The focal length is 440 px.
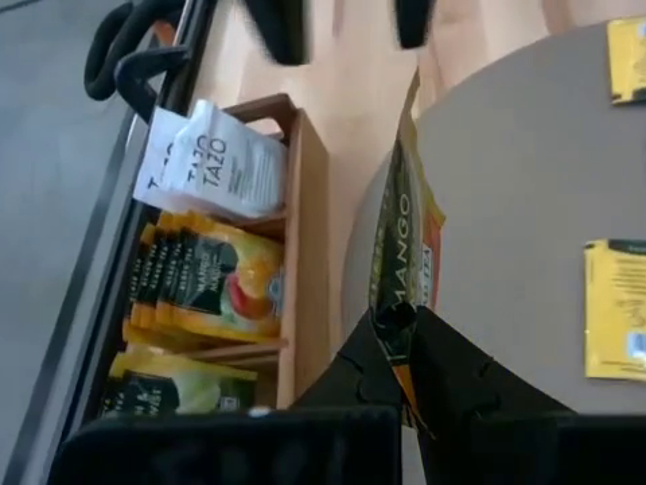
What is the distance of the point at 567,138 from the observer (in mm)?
265

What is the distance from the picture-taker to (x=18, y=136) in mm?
2270

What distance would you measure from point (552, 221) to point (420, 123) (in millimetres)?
121

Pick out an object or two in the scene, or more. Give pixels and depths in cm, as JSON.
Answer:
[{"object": "flat mango tea packet", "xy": [403, 249], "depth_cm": 9.1}]

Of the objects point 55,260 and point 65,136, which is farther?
point 65,136

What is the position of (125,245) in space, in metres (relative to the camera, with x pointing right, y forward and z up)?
(-0.146, 0.341, -0.003)

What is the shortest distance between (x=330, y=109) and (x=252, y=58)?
122mm

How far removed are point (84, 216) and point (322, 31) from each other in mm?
1679

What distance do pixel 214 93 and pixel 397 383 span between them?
1.333 feet

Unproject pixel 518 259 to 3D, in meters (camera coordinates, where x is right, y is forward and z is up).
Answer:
(0.114, 0.242, -0.010)

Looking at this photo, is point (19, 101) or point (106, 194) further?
point (19, 101)

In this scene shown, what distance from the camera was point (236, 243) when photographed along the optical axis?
25.6cm

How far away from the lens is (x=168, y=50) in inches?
16.53

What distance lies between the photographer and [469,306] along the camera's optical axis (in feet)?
0.791

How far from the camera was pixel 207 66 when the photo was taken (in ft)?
1.464

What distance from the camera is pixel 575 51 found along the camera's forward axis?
292 mm

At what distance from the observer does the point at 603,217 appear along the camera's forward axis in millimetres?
234

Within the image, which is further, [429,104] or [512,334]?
[429,104]
